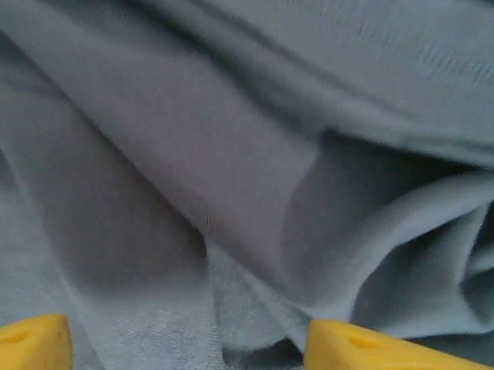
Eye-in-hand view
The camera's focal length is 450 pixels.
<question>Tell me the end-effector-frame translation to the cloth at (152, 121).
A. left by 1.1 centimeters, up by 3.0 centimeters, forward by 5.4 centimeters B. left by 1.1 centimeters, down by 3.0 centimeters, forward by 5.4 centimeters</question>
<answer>A</answer>
